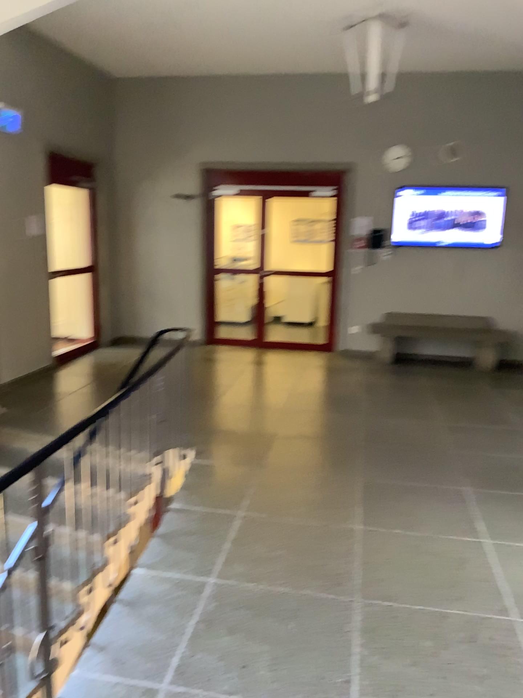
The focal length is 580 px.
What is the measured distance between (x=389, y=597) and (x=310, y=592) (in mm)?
355

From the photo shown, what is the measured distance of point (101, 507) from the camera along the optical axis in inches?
156

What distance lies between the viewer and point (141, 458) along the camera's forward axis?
4.33 meters

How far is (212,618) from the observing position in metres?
2.45

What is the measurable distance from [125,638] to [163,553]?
60cm

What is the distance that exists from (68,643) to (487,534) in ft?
7.33

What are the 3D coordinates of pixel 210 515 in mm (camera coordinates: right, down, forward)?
(-289, 993, 3314)

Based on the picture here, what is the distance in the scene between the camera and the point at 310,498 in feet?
11.6

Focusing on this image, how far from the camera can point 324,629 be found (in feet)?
7.86

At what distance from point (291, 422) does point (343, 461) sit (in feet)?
2.71

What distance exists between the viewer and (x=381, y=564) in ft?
9.42

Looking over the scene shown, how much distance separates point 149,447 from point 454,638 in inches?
105

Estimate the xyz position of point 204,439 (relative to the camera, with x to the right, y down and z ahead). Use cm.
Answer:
(-43, 75, 448)

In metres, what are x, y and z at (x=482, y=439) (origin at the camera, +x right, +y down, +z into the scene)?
(1.76, 0.77, 4.59)

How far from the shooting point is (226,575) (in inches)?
108

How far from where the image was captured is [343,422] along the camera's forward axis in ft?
16.1

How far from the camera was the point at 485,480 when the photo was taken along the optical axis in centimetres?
386
